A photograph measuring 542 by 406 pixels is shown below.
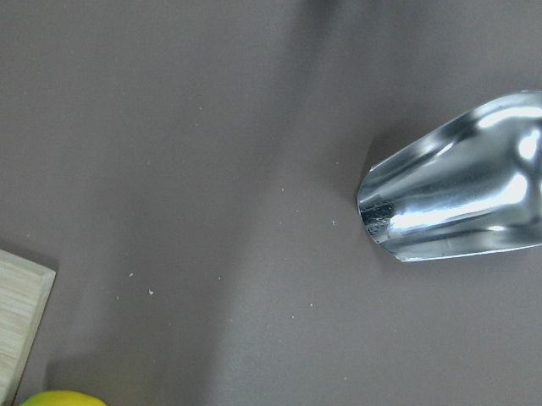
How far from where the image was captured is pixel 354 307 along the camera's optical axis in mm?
287

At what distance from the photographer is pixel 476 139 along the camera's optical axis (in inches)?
10.36

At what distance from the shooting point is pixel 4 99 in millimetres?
283

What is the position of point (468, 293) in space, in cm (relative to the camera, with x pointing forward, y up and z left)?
(28.6, -6.7, -14.4)

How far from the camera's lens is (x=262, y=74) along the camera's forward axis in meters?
0.279

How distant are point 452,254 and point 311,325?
0.368 ft

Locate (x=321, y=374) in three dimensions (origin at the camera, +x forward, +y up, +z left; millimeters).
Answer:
(291, -128, -37)

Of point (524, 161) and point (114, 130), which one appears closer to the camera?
point (524, 161)

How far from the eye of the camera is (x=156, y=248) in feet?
0.943

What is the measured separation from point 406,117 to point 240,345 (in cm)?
20.5

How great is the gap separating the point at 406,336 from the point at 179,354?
0.168m

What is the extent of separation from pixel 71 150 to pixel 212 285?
0.468 feet

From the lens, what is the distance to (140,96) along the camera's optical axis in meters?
0.281

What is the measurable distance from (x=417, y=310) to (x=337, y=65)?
0.614 feet

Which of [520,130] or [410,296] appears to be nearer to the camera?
[520,130]

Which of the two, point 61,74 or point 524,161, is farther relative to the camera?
point 61,74

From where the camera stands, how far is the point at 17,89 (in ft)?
0.927

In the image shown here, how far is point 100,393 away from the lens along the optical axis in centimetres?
29.4

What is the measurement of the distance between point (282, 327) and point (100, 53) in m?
0.239

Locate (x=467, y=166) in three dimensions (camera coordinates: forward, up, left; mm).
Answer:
(264, 24, -131)

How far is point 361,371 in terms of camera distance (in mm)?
290
